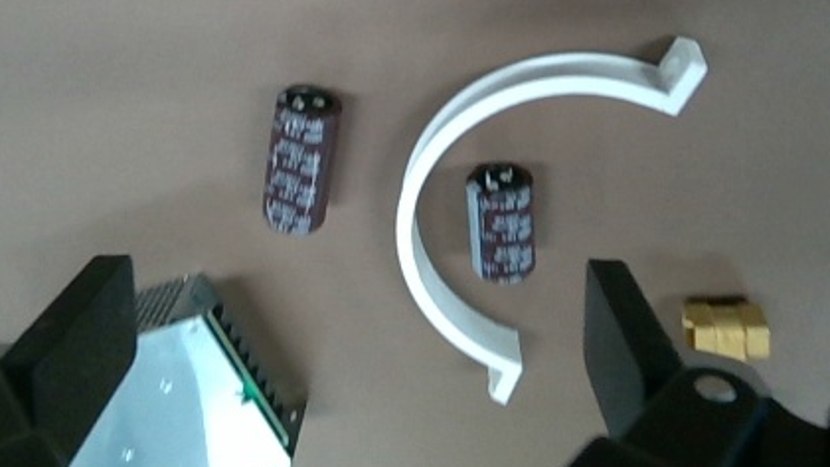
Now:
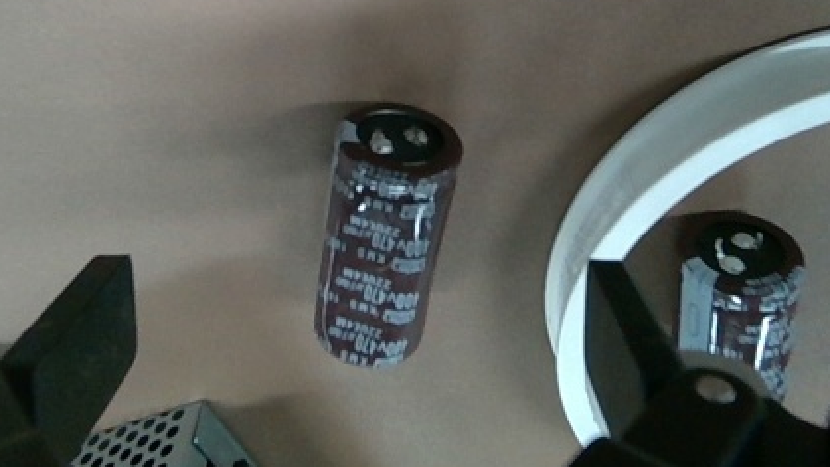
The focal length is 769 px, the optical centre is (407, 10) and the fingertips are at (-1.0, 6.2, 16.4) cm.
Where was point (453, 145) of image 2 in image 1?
[337, 106]
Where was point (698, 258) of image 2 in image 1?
[475, 181]
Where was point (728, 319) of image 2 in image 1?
[485, 214]
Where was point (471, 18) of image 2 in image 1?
[352, 41]
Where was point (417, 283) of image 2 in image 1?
[314, 181]
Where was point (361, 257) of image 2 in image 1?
[285, 165]
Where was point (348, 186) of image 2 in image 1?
[278, 123]
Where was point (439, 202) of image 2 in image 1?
[327, 135]
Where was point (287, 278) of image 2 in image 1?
[251, 190]
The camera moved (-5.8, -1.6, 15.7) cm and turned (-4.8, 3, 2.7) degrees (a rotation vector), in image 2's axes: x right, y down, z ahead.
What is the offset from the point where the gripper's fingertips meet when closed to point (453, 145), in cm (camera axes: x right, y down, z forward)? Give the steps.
In image 1: (337, 106)
Lens distortion: small
Without the rotation = (337, 106) rotated by (4.8, -3, -2.7) degrees = (300, 46)
Disparity in x = 300 - 453 = -153 px
Pixels from centre = 300 - 407 = -107 px
Depth = (focal length · move right - pixels from centre · move ahead) / disparity = (769 · (-5.8) - (-107) · 15.7) / (-153) = (-4460.2 - (-1679.9)) / (-153) = -2780.3 / (-153) = 18.2 cm
Right of the camera = (x - centre x) · depth / focal length = (453 - 407) · 18.2 / 769 = 1.1 cm
Down from the camera = (y - centre y) · depth / focal length = (145 - 10) · 18.2 / 769 = 3.2 cm
Offset = (right, down, depth) - fingertips = (1.1, 3.2, 18.2) - (-1.0, 6.2, 16.4) = (2.1, -3.0, 1.8) cm
Between the fingers? no
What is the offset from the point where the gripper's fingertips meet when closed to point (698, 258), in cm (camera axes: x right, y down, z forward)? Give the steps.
In image 1: (475, 181)
Lens distortion: small
Without the rotation = (475, 181) rotated by (4.8, -3, -2.7) degrees = (440, 112)
Disparity in x = 440 - 698 = -258 px
Pixels from centre = 440 - 407 = 33 px
Depth = (focal length · move right - pixels from centre · move ahead) / disparity = (769 · (-5.8) - 33 · 15.7) / (-258) = (-4460.2 - 518.1) / (-258) = -4978.3 / (-258) = 19.3 cm
Right of the camera = (x - centre x) · depth / focal length = (698 - 407) · 19.3 / 769 = 7.3 cm
Down from the camera = (y - centre y) · depth / focal length = (258 - 10) · 19.3 / 769 = 6.2 cm
Offset = (right, down, depth) - fingertips = (7.3, 6.2, 19.3) - (-1.0, 6.2, 16.4) = (8.3, 0.0, 2.9) cm
Between the fingers? no
